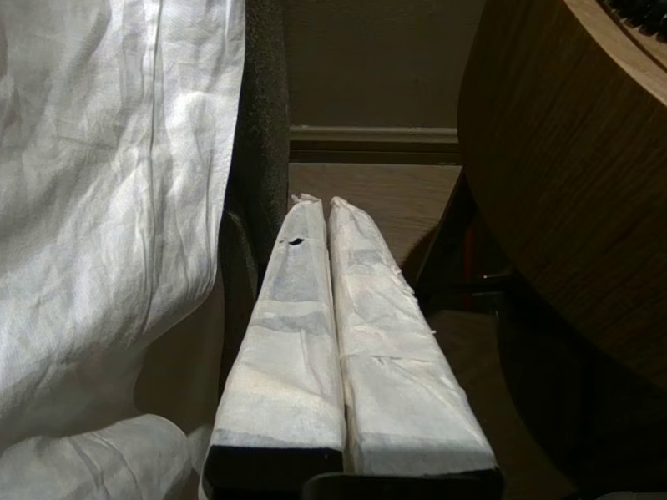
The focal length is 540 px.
[INFO] the point at (546, 288) distance to camera (millimetres): 318
[INFO] the point at (103, 421) depth from viewpoint (millimetres): 201
[INFO] est. distance the point at (546, 288) to the point at (576, 4) (millimetres): 152
[INFO] true distance the point at (106, 465) to the point at (663, 118) (millimetres): 237
[INFO] the point at (576, 4) depth estimate (millimetres): 231
[INFO] the point at (106, 465) distance from lens (millimetres): 186
[INFO] foreground pick, the point at (529, 210) vs the point at (154, 440): point at (154, 440)
